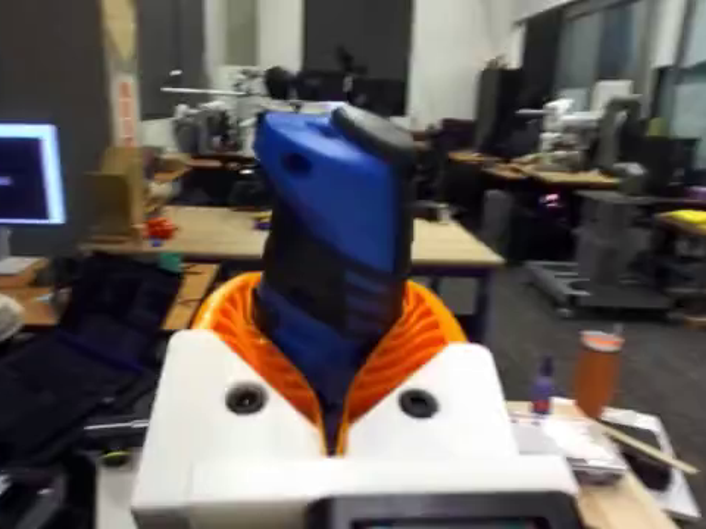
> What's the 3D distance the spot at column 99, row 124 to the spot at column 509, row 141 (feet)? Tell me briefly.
~18.1ft
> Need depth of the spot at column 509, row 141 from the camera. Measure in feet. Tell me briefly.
Roughly 23.2ft.
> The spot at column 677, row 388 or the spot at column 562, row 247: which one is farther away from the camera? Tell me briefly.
The more distant is the spot at column 562, row 247.
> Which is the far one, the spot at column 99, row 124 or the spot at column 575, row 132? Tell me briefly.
The more distant is the spot at column 575, row 132.
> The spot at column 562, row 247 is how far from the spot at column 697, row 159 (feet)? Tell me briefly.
approx 5.3ft
